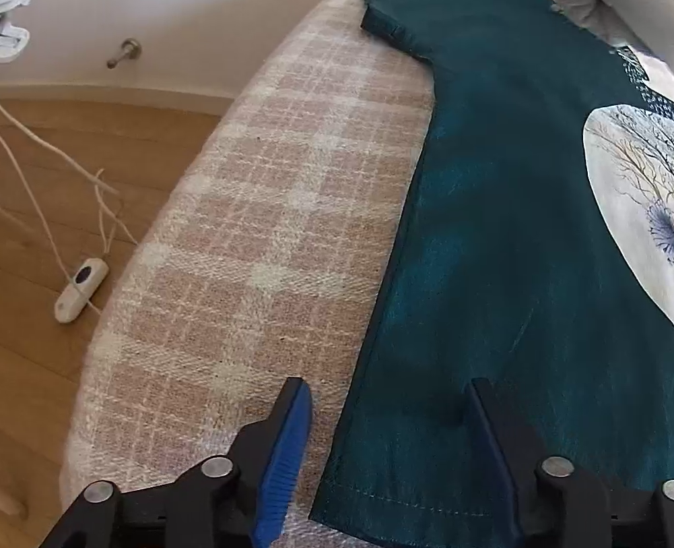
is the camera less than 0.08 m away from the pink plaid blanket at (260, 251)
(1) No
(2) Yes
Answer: (1) No
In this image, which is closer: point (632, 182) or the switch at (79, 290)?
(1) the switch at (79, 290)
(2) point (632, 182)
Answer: (2) point (632, 182)
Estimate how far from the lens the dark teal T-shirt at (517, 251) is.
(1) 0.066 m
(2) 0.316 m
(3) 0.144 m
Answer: (3) 0.144 m
